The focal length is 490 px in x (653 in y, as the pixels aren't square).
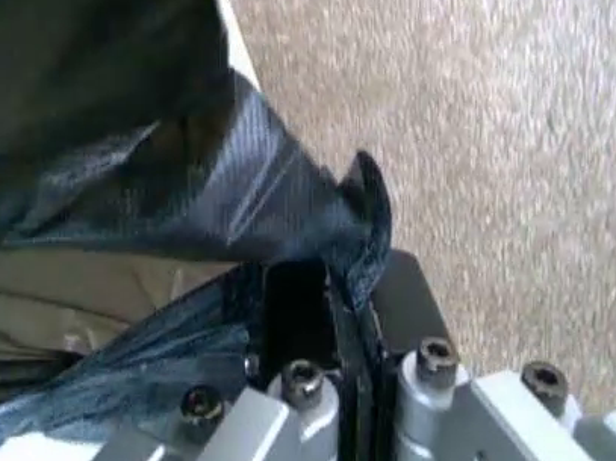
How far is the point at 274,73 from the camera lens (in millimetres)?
302

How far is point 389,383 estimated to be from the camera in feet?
0.322

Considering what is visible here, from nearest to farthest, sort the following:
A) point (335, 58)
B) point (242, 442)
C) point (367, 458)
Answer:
1. point (242, 442)
2. point (367, 458)
3. point (335, 58)

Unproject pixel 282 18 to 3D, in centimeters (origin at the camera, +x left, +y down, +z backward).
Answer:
(1.7, -10.0, -30.9)

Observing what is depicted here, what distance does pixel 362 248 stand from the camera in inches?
4.85

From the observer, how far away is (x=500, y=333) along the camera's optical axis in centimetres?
24.1

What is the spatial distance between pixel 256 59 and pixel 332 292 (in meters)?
0.215

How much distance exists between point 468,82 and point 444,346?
201 millimetres

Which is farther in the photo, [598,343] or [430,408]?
[598,343]

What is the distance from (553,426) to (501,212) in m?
0.192

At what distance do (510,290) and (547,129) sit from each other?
6.6 cm

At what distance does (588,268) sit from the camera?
23.9 cm

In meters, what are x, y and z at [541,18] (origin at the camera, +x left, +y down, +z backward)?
(-0.124, -0.085, -0.271)

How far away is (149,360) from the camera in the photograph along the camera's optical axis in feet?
0.431

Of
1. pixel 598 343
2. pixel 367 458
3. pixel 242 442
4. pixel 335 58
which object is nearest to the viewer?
pixel 242 442

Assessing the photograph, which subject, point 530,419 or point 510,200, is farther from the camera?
point 510,200

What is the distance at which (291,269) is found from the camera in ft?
0.401

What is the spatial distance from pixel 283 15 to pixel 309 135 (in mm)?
65

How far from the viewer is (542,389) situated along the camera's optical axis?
0.284 ft

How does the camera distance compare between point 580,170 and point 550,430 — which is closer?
point 550,430

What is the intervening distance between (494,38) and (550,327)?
0.393ft

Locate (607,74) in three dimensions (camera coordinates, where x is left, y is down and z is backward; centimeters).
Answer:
(-15.0, -5.9, -25.7)

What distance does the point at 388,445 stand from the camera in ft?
0.331
